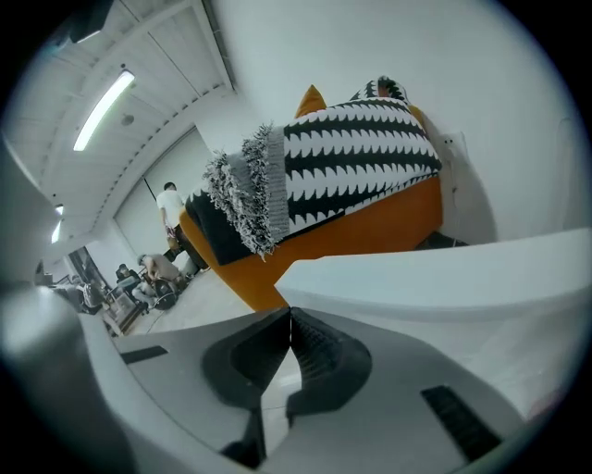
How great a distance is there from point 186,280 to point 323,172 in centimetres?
266.8

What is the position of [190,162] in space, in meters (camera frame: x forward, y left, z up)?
(2.150, 2.049, 1.488)

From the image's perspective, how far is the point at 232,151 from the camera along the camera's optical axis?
0.659ft

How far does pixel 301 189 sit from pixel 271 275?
18.0 cm

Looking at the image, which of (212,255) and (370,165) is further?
(212,255)

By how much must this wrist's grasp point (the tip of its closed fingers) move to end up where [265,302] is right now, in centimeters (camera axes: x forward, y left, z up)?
(21.2, 6.4, -10.2)

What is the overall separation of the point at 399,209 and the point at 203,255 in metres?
0.45

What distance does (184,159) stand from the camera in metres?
2.12

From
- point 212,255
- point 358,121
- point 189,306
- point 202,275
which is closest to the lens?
point 358,121

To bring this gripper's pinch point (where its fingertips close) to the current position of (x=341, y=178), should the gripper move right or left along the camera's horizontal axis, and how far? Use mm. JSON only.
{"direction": "right", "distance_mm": 78}

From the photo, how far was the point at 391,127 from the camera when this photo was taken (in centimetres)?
18.5

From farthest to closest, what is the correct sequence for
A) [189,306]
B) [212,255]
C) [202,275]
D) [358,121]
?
[202,275]
[189,306]
[212,255]
[358,121]

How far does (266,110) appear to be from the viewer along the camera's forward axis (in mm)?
1336

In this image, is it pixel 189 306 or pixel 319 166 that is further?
pixel 189 306

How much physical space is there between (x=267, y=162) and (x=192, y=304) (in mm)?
1663

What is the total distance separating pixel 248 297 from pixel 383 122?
1.522 ft

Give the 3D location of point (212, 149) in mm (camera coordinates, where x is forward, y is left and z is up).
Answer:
(2045, 1486, 1602)

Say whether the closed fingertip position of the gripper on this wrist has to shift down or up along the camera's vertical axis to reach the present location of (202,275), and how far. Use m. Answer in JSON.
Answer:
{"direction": "down", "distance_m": 0.528}

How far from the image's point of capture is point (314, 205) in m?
0.20

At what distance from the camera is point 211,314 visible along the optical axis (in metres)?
0.89

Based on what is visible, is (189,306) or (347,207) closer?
(347,207)

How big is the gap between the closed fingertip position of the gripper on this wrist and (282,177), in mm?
167

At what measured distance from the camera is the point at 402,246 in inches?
13.28

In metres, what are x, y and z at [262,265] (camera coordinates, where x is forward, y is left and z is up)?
(0.268, 0.064, -0.052)

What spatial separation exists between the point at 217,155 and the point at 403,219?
0.42 metres

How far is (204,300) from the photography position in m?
1.13

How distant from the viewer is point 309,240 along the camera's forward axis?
0.26m
